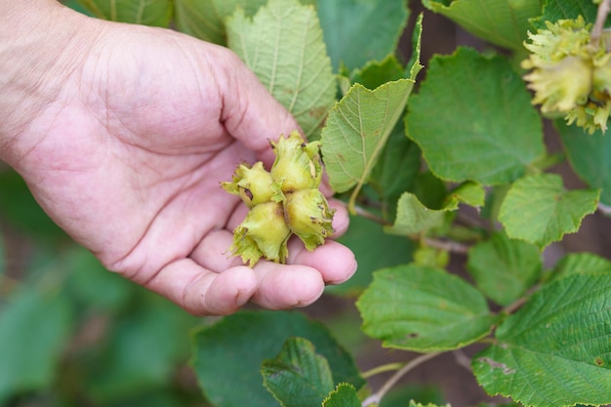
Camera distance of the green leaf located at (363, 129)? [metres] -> 0.336
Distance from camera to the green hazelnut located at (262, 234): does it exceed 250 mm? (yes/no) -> yes
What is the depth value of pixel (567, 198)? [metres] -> 0.373
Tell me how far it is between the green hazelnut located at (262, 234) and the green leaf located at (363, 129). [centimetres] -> 5.2
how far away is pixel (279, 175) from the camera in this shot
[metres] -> 0.337
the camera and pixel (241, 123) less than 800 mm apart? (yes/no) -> yes
